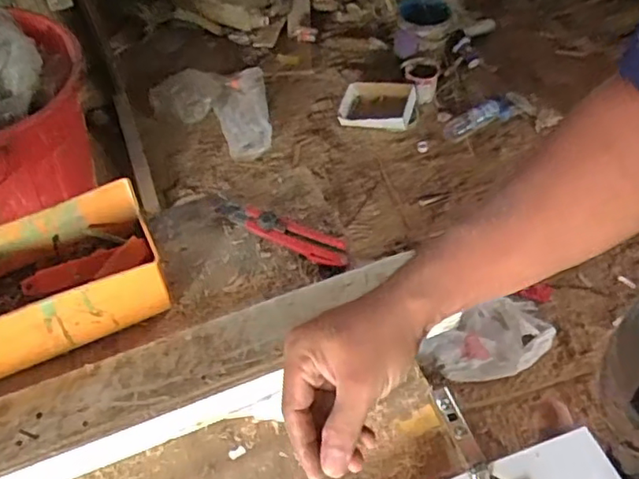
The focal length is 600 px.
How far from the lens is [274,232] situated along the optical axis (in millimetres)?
648

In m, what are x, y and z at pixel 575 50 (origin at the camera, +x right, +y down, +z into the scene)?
(0.913, -0.673, 2.153)

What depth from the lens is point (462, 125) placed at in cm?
191.9

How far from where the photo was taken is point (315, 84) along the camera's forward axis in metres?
2.188

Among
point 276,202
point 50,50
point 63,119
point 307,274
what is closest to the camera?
point 307,274

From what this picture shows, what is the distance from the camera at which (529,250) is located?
1.397 ft

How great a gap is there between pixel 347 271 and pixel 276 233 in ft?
0.306

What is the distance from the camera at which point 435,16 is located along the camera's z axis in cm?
235.4

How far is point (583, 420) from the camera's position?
4.347 feet

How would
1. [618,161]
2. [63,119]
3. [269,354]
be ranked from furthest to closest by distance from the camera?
[63,119]
[269,354]
[618,161]

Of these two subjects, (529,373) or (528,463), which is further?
(529,373)

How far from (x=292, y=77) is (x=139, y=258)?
1721 millimetres

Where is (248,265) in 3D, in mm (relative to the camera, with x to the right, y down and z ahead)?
(-76, 28, 634)

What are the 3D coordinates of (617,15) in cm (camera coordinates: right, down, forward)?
(106.0, -79.9, 215.4)

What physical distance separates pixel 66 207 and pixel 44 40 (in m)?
1.093

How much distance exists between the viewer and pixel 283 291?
2.026 feet

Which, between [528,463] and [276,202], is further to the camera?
[276,202]

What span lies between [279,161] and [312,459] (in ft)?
5.203

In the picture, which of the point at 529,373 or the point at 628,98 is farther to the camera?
the point at 529,373

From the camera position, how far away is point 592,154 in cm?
41.1

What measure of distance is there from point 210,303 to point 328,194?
1.228m

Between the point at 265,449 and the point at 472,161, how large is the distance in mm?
1497

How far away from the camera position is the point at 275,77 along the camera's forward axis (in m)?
2.194
